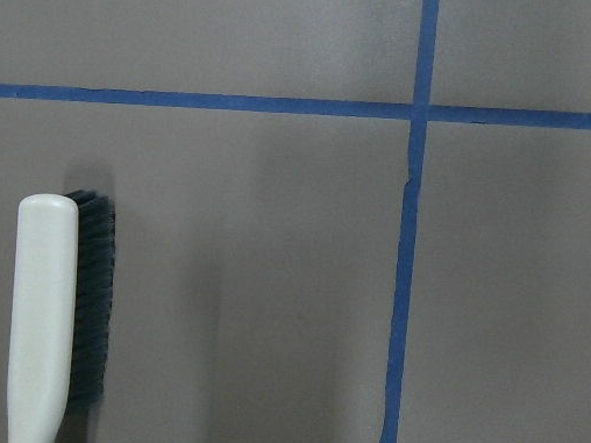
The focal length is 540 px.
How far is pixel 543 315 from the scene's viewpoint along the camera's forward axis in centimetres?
33.0

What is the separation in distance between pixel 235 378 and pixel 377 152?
0.574 ft

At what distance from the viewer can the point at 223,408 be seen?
35.6cm

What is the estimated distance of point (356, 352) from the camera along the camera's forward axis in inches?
13.58

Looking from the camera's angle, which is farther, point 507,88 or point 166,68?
point 166,68

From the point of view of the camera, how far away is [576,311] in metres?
0.327

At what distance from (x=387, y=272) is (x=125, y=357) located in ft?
0.618

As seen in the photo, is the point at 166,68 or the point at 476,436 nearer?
the point at 476,436

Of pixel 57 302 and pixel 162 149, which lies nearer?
pixel 57 302

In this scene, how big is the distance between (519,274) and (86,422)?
0.997 feet

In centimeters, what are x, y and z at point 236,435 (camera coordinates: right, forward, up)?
(-3.9, 35.4, -14.1)

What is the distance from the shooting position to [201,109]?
366 millimetres

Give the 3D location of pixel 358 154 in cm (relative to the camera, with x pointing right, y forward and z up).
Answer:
(4.1, 34.9, 4.4)

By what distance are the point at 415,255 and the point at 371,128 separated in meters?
0.086

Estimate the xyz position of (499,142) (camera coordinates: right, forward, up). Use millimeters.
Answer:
(126, 337, 49)

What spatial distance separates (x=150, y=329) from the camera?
0.366 metres

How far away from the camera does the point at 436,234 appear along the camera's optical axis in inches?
13.40

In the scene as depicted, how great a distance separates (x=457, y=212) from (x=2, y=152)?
0.323 metres

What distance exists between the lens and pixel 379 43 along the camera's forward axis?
349 mm

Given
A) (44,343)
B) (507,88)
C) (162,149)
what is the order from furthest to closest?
(162,149), (507,88), (44,343)

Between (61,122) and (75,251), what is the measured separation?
0.113 meters

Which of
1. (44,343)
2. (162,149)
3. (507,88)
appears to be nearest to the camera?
(44,343)

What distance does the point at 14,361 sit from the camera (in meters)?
0.318
